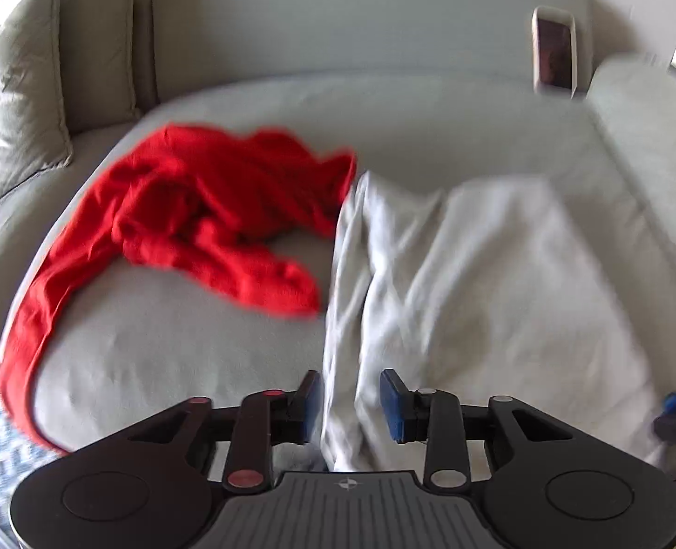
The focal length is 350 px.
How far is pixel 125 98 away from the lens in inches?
21.73

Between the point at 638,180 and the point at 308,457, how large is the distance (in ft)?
1.735

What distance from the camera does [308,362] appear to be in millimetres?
217

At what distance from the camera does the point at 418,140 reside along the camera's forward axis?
15.01 inches

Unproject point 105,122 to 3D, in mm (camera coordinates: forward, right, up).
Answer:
(559, -490, 327)

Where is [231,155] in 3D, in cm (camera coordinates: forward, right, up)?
(27.0, -9.0, 10.0)

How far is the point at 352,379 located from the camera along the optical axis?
0.187 m

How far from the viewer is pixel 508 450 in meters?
0.065

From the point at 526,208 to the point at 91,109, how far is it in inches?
30.72

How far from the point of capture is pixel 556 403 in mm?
169

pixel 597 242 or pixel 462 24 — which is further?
pixel 462 24

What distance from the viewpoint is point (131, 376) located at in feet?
0.721

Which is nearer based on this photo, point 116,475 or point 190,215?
point 116,475

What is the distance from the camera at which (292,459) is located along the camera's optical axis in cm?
19.4

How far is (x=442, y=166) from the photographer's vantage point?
0.351 meters

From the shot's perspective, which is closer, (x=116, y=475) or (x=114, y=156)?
(x=116, y=475)

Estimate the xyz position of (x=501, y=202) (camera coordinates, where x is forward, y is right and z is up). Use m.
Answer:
(0.269, 0.139, 0.063)

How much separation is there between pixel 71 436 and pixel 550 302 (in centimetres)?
39.9

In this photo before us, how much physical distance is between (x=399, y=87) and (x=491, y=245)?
351mm

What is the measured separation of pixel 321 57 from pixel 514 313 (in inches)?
21.75

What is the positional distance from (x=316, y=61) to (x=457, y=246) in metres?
0.493

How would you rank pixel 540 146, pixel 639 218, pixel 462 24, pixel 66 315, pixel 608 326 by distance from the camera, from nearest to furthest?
pixel 608 326
pixel 66 315
pixel 639 218
pixel 540 146
pixel 462 24

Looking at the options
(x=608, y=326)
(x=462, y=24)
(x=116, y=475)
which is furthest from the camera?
(x=462, y=24)
